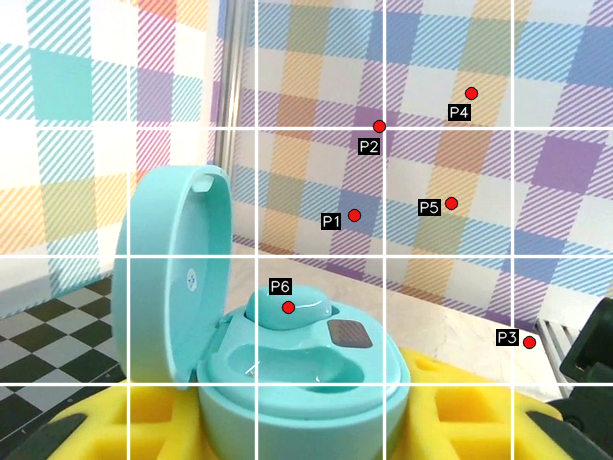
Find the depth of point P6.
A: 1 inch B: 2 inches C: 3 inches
C
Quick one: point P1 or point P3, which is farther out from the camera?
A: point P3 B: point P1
B
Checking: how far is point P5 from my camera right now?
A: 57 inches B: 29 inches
B
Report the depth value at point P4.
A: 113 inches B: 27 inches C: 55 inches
B
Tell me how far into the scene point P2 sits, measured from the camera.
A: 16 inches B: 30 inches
B
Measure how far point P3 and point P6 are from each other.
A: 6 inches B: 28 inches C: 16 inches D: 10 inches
B
